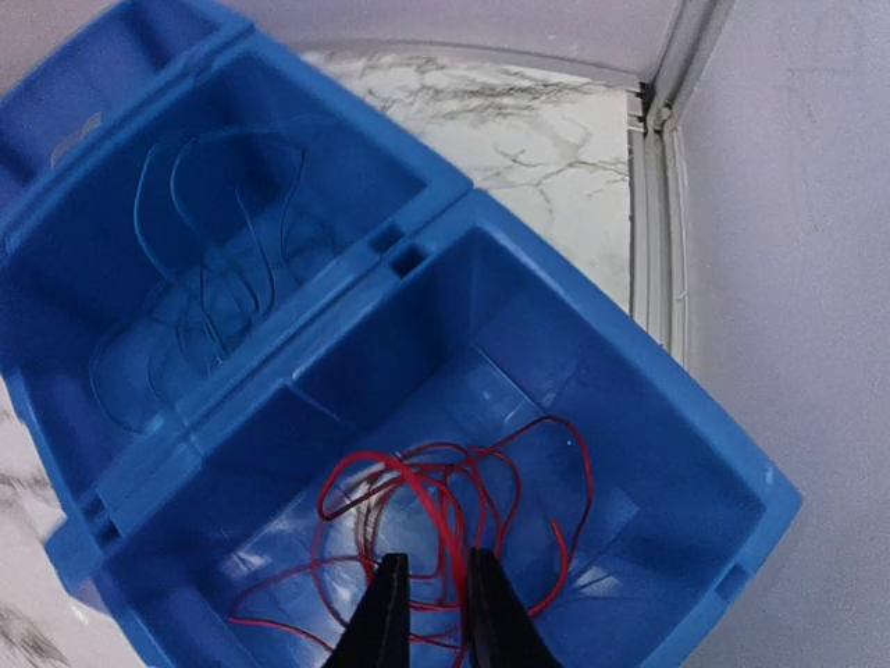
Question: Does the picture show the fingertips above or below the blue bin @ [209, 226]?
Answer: below

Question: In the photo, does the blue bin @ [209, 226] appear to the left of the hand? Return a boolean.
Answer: true

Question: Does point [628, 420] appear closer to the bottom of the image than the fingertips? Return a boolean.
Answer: false

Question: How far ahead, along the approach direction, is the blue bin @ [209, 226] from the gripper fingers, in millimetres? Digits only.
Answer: 203

